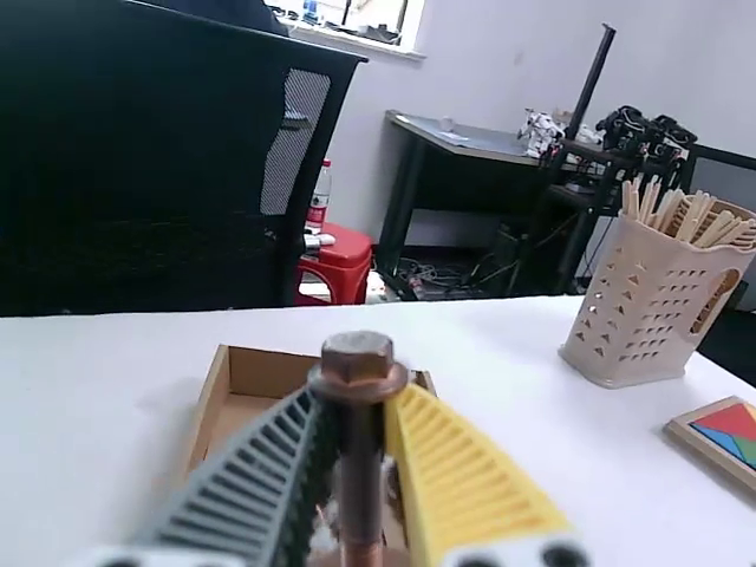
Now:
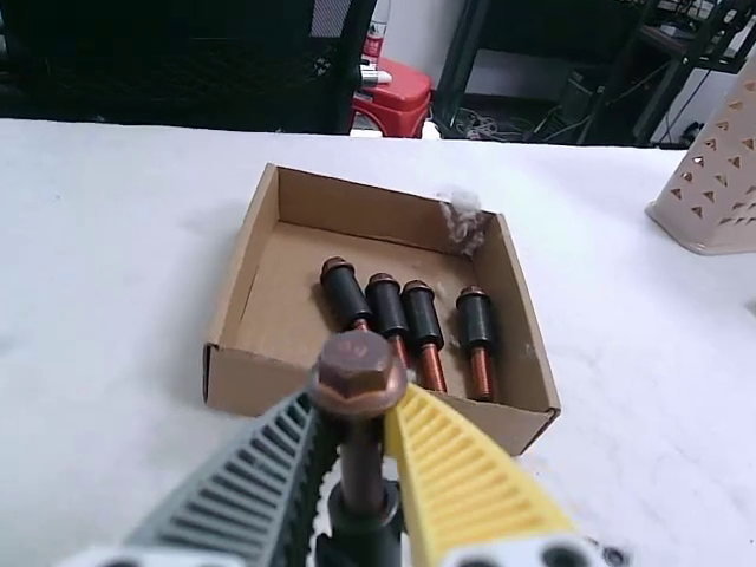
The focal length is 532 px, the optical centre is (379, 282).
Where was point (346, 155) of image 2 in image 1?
[290, 326]
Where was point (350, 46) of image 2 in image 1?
[294, 220]
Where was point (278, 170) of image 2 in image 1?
[229, 349]
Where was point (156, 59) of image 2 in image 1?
[118, 247]
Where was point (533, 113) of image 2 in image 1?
[469, 259]
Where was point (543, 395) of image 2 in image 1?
hidden
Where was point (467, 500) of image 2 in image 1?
on the gripper
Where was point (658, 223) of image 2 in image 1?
[570, 363]
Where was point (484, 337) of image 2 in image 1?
hidden
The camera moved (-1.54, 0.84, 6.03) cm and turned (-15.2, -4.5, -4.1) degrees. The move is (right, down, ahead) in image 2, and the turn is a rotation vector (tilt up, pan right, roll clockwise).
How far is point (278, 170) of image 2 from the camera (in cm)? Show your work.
Same point in image 1: (229, 349)
Lens distortion: small
Without the rotation = (229, 349) rotated by (15.2, 4.5, 4.1) degrees = (274, 198)
Parallax in y = 198 - 170 = 28 px
Pixels from centre = 198 - 282 = -84 px
Depth = (focal length × move down - pixels from centre × move ahead) / parallax = (532 × 0.84 - (-84) × 6.03) / 28 = (446.88 - (-506.52)) / 28 = 953.4 / 28 = 34.0 cm
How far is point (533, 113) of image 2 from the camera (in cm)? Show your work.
Same point in image 1: (469, 259)
Lens distortion: small
Without the rotation = (469, 259) rotated by (15.2, 4.5, 4.1) degrees = (525, 120)
Parallax in x = 525 - 533 = -8 px, too small to triangulate
Depth by eye ≈ 233.9 cm
